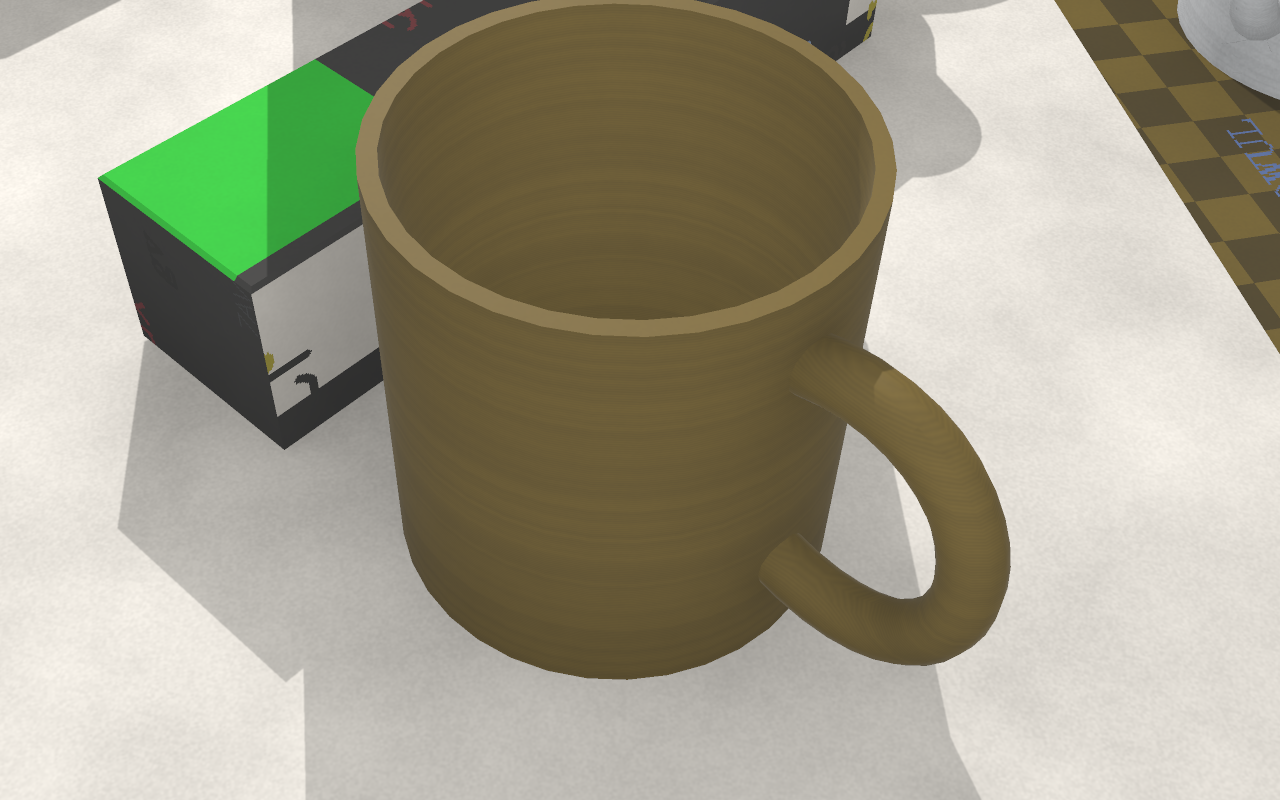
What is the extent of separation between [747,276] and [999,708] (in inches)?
3.38

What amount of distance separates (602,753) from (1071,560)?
9.2 centimetres

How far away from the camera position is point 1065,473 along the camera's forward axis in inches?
11.21

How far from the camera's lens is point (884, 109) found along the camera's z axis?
35.7 cm

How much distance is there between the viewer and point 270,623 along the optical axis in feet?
0.842

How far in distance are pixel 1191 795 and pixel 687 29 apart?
5.71 inches

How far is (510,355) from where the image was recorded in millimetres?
199

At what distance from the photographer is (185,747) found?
241mm

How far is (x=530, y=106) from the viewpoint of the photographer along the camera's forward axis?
0.251 m

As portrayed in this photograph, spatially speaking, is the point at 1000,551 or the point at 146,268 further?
the point at 146,268

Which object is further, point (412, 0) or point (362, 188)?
point (412, 0)

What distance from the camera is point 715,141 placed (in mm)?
257

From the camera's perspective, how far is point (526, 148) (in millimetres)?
257

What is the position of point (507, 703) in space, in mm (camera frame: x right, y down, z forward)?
(-21, 49, 248)

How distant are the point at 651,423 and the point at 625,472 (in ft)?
0.035

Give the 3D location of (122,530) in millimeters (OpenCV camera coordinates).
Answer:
(-91, 23, 268)

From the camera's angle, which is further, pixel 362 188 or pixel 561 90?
pixel 561 90
